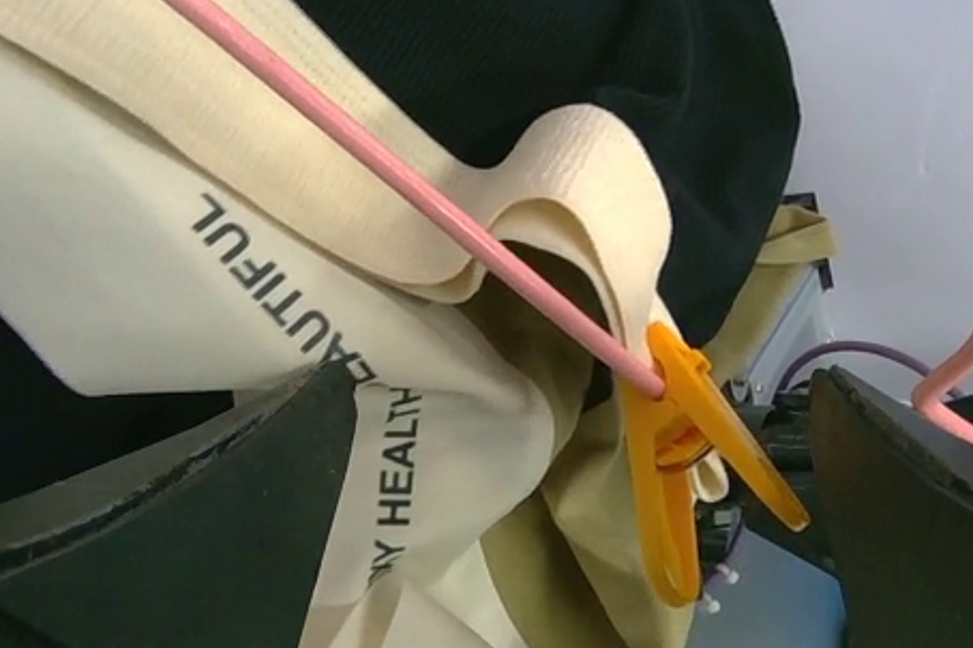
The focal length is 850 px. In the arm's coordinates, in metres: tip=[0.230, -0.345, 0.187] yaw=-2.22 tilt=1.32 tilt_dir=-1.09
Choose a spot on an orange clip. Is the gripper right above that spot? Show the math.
Orange clip: at (691, 423)
Spot straight below the gripper: (441, 385)
Error right in the picture ~ 0.015 m
Error up in the picture ~ -0.007 m
Picture right, in the arm's axes = (cos(yaw), sin(yaw)) = (cos(-2.22), sin(-2.22)) = (-0.605, -0.797)
Picture up, in the arm's axes = (-sin(yaw), cos(yaw)) = (0.797, -0.605)
Move = error right * picture right + error up * picture up = 0.015 * (-0.605, -0.797) + (-0.007) * (0.797, -0.605) = (-0.015, -0.008) m
Target = tip + move = (0.230, -0.345) + (-0.015, -0.008) = (0.215, -0.353) m
Length of the move = sqrt((-0.015)**2 + (-0.008)**2) = 0.017 m
Lined up (within 0.02 m)? 0.017 < 0.02, so yes
